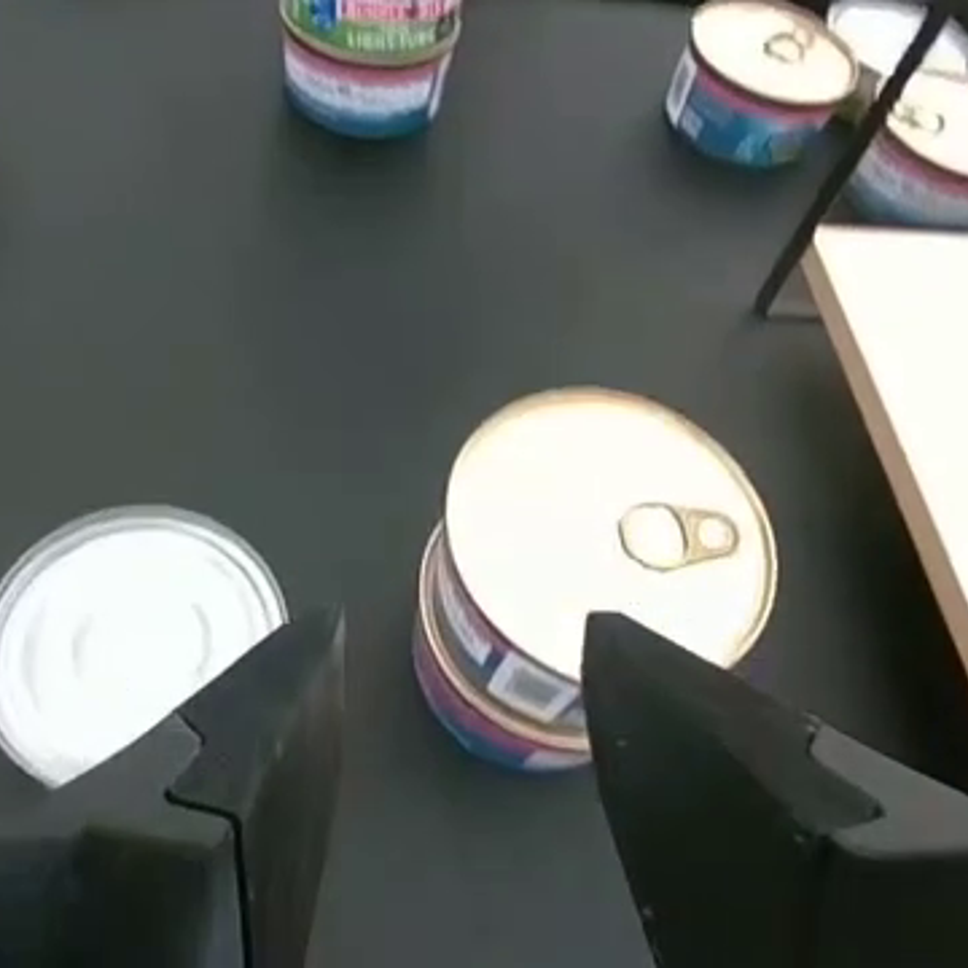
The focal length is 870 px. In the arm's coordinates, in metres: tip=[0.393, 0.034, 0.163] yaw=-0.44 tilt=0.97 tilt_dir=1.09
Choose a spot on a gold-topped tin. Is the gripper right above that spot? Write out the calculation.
Gold-topped tin: pixel (600, 566)
Spot straight below the gripper: (385, 888)
Gap right in the image ≈ 0.049 m
Gap up in the image ≈ 0.062 m
Image right, in the arm's axes = (cos(yaw), sin(yaw)) = (cos(-0.44), sin(-0.44)) = (0.905, -0.426)
Image up, in the arm's axes = (-sin(yaw), cos(yaw)) = (0.426, 0.905)
Move = gap right · image right + gap up · image up = 0.049 · (0.905, -0.426) + 0.062 · (0.426, 0.905) = (0.071, 0.035) m
Target = tip + move = (0.393, 0.034) + (0.071, 0.035) = (0.464, 0.069) m
Length of the move = √(0.071² + 0.035²) = 0.079 m
Lined up (within 0.02 m)? 0.079 ≥ 0.02, so no
